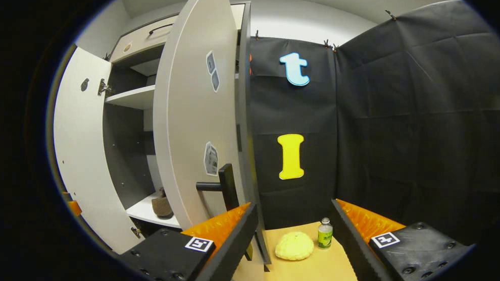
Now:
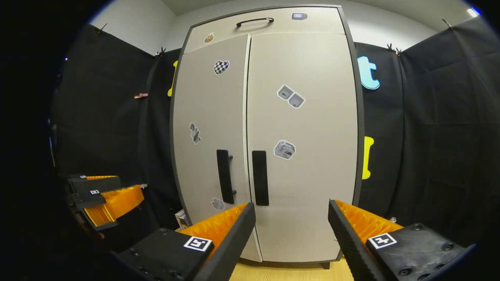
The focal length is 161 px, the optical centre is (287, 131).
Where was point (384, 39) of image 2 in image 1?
[323, 35]
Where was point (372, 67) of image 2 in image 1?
[303, 63]
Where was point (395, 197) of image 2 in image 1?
[337, 193]
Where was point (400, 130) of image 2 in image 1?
[334, 126]
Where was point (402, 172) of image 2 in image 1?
[340, 168]
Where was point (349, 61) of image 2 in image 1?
[235, 57]
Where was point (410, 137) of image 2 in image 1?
[344, 133]
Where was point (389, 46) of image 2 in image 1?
[325, 42]
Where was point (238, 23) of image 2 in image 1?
[151, 31]
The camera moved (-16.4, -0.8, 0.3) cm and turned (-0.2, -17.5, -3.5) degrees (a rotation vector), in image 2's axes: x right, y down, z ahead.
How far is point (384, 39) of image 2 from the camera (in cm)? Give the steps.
Match in image 1: (323, 35)
Lens distortion: too large to triangulate
Estimated depth ~ 103.7 cm
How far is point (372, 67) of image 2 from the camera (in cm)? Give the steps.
Match in image 1: (303, 63)
Lens distortion: too large to triangulate
Estimated depth ~ 98.7 cm
